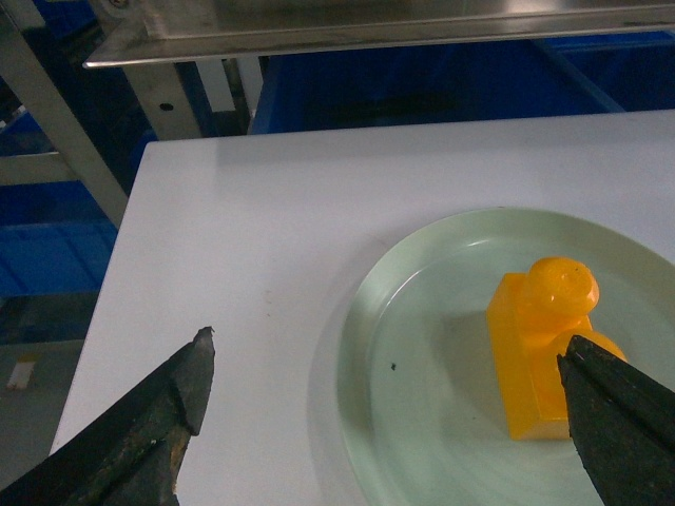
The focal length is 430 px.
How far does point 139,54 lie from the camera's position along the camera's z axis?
0.797ft

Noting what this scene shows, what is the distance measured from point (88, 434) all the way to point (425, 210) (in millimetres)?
222

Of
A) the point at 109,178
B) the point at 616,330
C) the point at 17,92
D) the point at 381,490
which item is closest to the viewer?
the point at 381,490

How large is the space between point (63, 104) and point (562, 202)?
0.410m

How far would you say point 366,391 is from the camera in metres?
0.195

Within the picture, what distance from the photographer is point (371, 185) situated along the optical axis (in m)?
0.280

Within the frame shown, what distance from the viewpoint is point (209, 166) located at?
29.9 cm

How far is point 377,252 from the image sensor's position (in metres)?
0.245

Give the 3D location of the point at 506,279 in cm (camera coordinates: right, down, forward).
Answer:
(6.9, 0.8, 18.6)

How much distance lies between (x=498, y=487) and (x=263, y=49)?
0.804 feet

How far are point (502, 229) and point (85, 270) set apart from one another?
0.787 meters

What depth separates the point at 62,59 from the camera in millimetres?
367

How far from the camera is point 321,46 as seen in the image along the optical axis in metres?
0.237

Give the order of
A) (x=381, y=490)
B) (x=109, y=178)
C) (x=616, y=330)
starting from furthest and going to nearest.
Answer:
1. (x=109, y=178)
2. (x=616, y=330)
3. (x=381, y=490)

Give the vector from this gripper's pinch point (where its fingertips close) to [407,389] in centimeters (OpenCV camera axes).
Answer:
(1.8, 3.6, 9.5)

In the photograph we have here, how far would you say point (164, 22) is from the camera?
0.766 ft

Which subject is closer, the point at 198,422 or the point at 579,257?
the point at 198,422

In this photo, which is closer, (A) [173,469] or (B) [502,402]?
(A) [173,469]

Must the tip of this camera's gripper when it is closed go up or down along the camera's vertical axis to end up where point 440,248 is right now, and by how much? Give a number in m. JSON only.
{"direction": "up", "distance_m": 0.030}

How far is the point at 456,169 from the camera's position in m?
0.286

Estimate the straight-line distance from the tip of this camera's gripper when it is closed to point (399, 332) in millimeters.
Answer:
113

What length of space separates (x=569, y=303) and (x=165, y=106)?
0.377 metres

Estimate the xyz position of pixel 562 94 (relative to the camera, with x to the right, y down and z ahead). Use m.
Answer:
(0.230, -0.180, 0.459)

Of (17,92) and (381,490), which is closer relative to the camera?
(381,490)

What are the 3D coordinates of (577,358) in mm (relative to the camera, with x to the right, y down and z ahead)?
(53, 23, 100)

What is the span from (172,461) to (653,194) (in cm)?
30.2

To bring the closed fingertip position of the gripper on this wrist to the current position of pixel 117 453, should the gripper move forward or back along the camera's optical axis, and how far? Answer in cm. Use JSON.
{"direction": "back", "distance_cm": 3.3}
